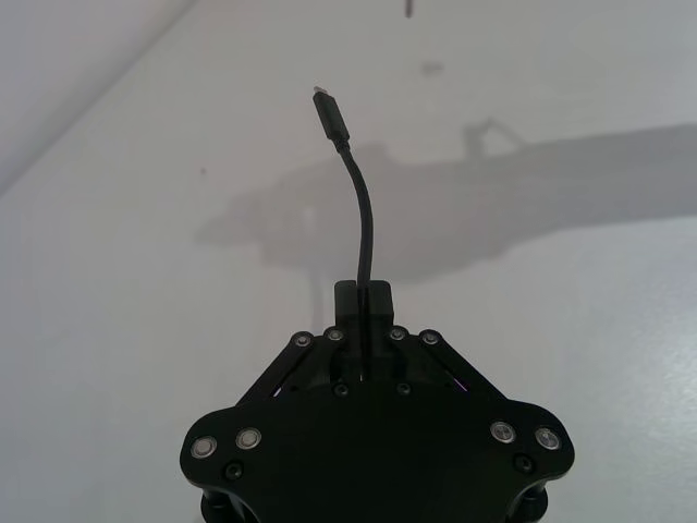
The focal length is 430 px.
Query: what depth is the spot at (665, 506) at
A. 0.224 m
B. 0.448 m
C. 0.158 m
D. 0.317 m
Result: C
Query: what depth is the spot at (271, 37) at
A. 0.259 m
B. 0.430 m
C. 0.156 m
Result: B
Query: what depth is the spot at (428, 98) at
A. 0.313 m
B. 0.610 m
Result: A
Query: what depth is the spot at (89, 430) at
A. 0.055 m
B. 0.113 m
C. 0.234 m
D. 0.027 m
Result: C
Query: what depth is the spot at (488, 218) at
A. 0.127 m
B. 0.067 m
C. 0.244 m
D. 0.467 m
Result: C
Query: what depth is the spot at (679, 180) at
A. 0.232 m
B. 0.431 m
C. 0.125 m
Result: A
